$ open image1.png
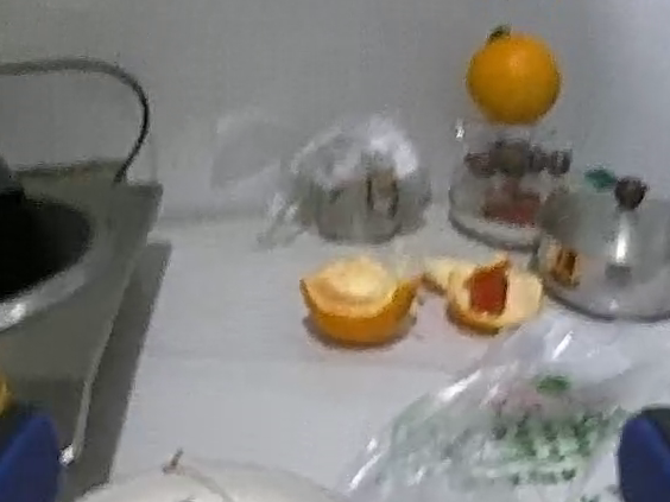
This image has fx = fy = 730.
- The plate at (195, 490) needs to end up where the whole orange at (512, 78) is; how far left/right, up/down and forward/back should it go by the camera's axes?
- 9.8 inches right, 11.2 inches up, 11.7 inches forward.
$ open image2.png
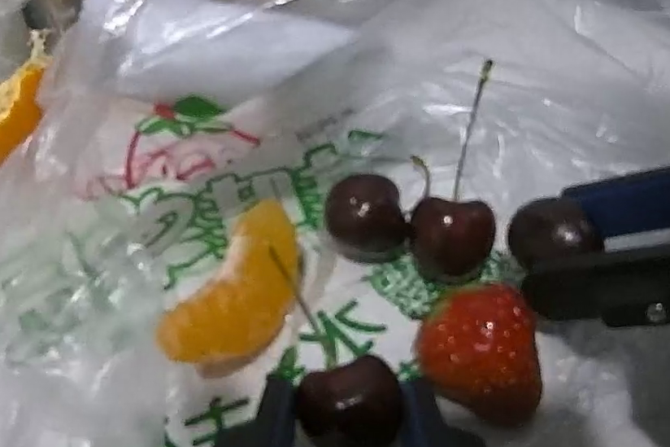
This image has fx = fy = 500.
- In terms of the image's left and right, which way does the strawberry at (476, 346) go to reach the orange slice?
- Left.
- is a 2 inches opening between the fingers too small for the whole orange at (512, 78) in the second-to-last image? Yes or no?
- Yes.
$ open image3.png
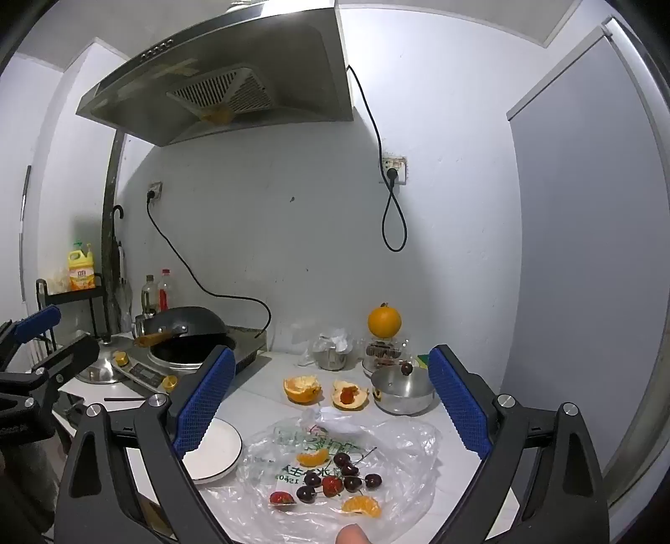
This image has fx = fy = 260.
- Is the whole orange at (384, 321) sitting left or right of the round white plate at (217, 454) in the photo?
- Right.
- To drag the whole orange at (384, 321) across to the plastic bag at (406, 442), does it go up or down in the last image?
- Down.
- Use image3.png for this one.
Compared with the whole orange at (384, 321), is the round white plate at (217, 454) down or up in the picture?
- Down.
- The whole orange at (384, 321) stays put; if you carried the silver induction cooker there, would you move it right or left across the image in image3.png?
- Right.
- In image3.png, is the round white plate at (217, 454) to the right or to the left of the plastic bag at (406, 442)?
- Left.
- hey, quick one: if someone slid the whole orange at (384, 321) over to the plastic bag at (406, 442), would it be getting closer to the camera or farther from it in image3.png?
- Closer.
